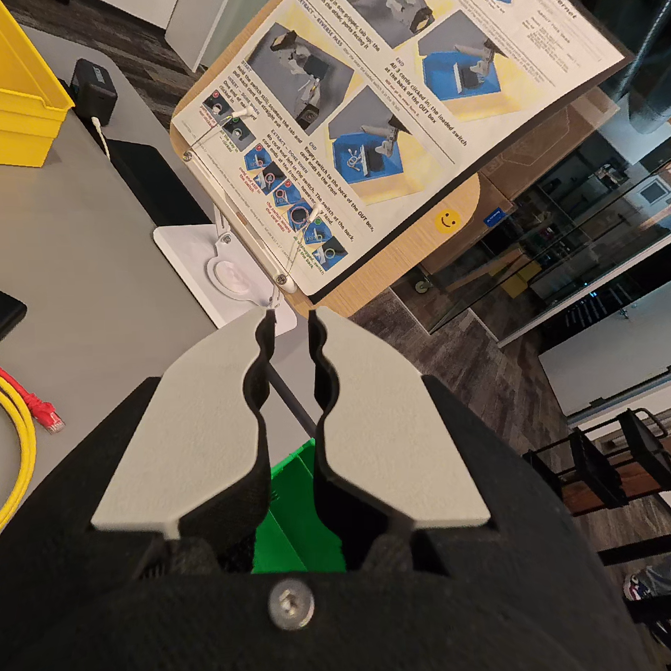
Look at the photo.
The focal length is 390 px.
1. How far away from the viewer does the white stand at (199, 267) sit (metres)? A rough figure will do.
~0.56 m.
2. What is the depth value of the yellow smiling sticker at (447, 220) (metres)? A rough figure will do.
~0.41 m.
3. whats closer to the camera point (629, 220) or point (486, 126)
Point (486, 126).
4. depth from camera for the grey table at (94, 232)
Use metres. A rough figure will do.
~0.46 m.
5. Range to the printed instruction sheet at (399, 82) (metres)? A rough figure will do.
~0.41 m.
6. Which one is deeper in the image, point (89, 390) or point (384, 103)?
Point (384, 103).
